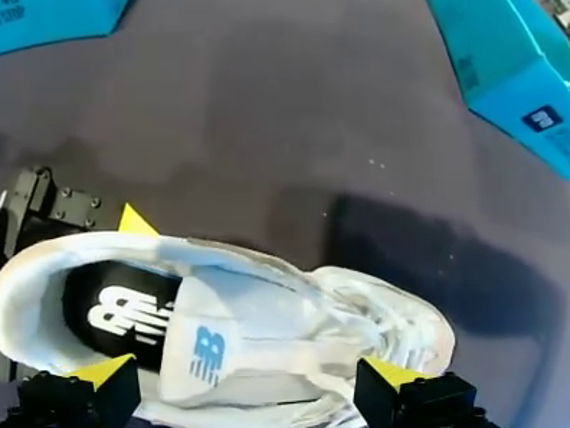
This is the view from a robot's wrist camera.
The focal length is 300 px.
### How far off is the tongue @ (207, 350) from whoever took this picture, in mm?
109

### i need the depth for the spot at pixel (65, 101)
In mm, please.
199

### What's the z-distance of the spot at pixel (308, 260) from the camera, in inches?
8.9

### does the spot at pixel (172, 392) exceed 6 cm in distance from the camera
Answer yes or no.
Yes.

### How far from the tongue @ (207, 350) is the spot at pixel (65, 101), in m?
0.239

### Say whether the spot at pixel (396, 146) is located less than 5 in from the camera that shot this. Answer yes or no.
No.

